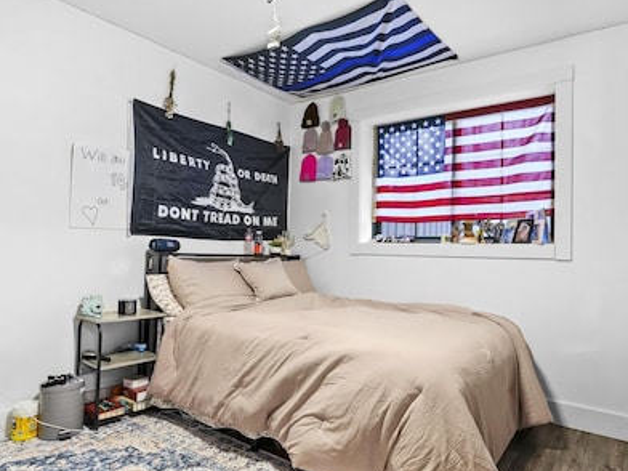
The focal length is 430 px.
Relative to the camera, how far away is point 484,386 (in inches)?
71.0

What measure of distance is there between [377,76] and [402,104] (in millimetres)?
306

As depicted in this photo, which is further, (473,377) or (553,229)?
(553,229)

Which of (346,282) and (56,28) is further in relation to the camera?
(346,282)

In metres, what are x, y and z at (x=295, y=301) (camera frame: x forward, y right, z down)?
(3.04, -0.11, 0.47)

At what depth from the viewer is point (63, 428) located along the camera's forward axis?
2.42 meters

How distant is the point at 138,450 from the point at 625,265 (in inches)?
115

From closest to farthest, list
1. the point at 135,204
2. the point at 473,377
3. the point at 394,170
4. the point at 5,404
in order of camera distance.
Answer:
the point at 473,377, the point at 5,404, the point at 135,204, the point at 394,170

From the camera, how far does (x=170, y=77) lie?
3.23 metres

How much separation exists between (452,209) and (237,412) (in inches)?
88.4

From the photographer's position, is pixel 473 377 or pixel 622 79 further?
pixel 622 79

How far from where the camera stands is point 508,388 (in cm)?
204

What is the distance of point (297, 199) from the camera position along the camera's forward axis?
13.7 ft

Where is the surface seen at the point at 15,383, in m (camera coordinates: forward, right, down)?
(2.49, -1.63, 0.82)

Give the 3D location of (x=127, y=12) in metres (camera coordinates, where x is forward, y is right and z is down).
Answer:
(2.77, -1.13, -1.37)

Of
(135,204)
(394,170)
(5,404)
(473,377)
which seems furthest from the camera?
(394,170)

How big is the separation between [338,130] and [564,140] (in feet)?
6.02

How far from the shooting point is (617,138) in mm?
2501

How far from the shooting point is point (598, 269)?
253cm

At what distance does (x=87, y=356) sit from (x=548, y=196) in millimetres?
3210

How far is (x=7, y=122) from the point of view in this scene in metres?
2.49

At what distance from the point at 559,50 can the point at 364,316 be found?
2.16 meters

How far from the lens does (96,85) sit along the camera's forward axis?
9.38 ft
